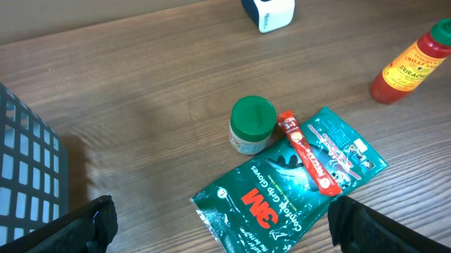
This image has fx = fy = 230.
- in the frame, does the bottle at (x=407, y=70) sit left or right of the red strip?
- right
- Assess: is the green lid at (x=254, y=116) narrow enough for a finger spread of 9 centimeters? (Y/N)
- Y
- From the green pouch at (x=262, y=225) to the bottle at (x=407, y=70): what is the 3D move in camera-relative left/right, up/down and forward/back? (Unit: cm)
- right: 23.9 centimeters / up: 23.0 centimeters / forward: 4.1 centimeters
- Would a person carrying the green lid over to the red strip have to move it toward the right or the left side of the photo?
- right
- Down or up in the picture: which way must the green lid go to end up at the green pouch?
- down
- Using the green lid as the origin, is the red strip up or down along the image's vertical axis?
- down
